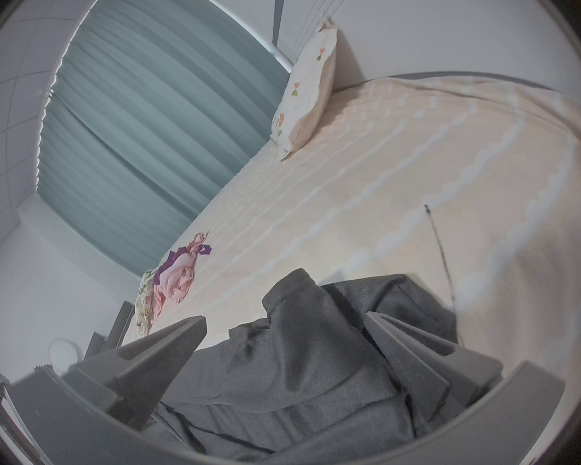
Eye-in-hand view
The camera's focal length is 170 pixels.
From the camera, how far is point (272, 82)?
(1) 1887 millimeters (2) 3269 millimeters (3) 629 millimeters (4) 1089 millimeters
(4) 1089 millimeters

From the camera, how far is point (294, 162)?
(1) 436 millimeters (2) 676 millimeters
(1) 436 millimeters

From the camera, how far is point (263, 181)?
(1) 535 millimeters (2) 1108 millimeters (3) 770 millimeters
(1) 535 millimeters

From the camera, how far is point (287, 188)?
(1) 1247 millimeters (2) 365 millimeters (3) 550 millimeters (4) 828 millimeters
(2) 365 millimeters

